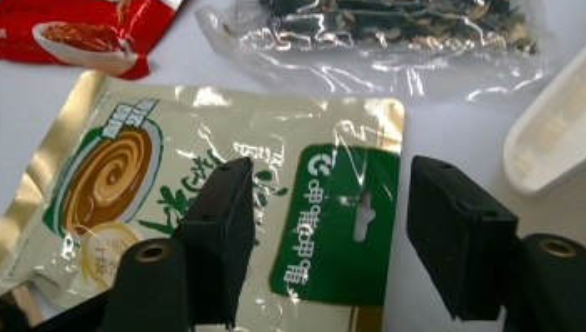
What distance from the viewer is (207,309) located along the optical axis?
0.07 metres

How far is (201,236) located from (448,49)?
16.8cm

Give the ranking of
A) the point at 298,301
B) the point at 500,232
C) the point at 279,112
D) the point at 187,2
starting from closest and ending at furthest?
the point at 500,232 < the point at 298,301 < the point at 279,112 < the point at 187,2

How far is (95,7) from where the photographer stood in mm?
243

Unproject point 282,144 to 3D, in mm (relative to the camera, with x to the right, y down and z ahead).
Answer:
(-5, -11, 188)

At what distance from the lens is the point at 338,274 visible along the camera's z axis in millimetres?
142

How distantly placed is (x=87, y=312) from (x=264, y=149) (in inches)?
5.09

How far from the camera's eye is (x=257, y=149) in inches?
7.38

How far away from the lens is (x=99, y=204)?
0.544ft

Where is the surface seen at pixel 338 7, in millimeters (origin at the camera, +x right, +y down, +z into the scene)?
(25, -86, 195)

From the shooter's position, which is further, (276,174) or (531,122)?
(276,174)

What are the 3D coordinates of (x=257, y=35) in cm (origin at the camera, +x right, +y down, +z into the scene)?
(-2.0, -7.3, 20.2)

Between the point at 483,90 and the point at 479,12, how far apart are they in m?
0.04

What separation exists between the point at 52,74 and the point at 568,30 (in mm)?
315

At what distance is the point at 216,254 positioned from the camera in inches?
2.78

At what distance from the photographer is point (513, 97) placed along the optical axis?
0.18 metres

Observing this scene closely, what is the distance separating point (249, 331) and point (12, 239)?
0.12m

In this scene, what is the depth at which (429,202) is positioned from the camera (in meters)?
0.09

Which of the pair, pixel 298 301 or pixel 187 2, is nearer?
pixel 298 301

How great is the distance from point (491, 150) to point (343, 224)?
0.266 feet

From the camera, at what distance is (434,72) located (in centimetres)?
18.5

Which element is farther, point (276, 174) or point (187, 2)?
point (187, 2)

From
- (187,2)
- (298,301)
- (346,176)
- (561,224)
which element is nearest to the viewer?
(561,224)
